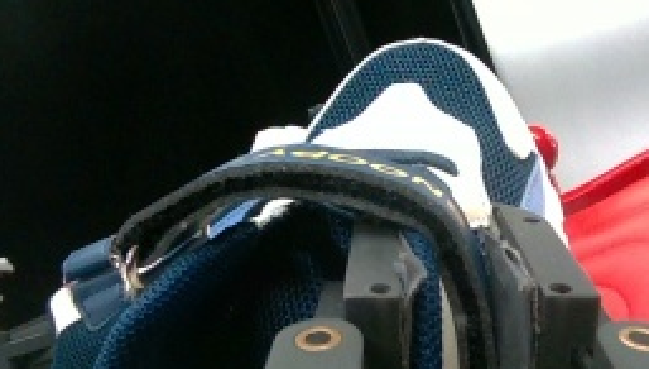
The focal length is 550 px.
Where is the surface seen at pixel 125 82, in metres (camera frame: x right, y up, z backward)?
(-0.401, 0.207, -1.202)

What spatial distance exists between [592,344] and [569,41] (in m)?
1.654

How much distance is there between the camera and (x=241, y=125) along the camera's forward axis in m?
1.339

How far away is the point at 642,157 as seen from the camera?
0.881 feet

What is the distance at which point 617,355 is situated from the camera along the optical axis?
2.44 inches

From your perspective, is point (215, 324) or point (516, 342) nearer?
point (516, 342)

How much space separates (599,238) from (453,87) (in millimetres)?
162

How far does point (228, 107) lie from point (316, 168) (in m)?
1.262

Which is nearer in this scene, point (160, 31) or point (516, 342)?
point (516, 342)

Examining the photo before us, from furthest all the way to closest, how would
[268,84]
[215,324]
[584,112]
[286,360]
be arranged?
[584,112] > [268,84] > [215,324] > [286,360]

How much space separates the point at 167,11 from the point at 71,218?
48.5cm

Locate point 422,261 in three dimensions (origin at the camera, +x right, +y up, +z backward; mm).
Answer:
(17, -13, -90)

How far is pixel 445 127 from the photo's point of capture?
0.518ft

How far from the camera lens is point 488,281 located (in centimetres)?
9.5

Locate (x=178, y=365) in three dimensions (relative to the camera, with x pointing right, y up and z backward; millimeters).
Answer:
(-31, -38, -119)

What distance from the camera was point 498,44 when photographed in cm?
168.0

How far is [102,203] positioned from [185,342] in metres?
1.107

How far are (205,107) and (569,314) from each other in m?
1.271

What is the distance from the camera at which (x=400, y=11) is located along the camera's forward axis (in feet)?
4.889

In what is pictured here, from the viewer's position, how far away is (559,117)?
1.609m

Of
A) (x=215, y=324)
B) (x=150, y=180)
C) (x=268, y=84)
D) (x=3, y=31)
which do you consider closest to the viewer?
(x=215, y=324)

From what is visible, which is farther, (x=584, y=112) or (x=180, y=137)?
(x=584, y=112)

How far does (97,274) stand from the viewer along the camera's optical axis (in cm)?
26.1
